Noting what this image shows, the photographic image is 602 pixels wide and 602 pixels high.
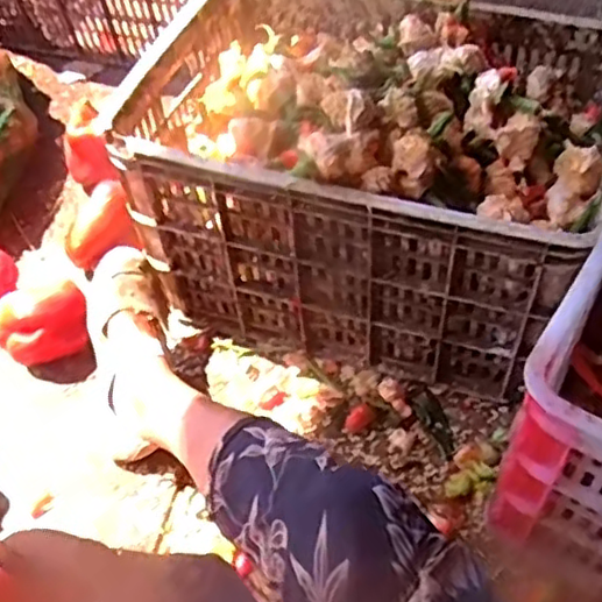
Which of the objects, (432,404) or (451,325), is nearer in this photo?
(451,325)

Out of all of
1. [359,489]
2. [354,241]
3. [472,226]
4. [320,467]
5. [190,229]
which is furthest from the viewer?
[190,229]

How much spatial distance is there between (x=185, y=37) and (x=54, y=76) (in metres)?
0.517

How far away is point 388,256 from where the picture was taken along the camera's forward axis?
757mm

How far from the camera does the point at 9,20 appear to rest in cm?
133.9

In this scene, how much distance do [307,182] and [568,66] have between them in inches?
16.35

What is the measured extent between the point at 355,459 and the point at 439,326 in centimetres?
18.0

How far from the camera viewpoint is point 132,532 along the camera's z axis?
81.3 centimetres

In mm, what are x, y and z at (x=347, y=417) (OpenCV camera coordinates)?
(55, 137, 878)

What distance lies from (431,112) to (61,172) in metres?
0.662

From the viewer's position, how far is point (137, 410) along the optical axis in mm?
807

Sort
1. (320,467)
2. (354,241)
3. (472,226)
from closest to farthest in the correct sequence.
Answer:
1. (320,467)
2. (472,226)
3. (354,241)

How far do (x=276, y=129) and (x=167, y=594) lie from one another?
577 millimetres

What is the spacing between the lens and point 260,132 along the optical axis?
81.7cm

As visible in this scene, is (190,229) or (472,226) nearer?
(472,226)

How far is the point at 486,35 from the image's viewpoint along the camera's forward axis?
2.919 feet

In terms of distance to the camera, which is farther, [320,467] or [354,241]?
[354,241]

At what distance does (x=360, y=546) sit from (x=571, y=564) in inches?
14.64

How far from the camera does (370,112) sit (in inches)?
29.70

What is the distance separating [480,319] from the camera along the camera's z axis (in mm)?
780

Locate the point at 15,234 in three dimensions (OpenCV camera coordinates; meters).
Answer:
(-0.404, -0.094, 1.094)

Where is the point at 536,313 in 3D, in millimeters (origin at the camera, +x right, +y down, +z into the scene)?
(233, 13, 728)

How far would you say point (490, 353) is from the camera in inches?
32.74
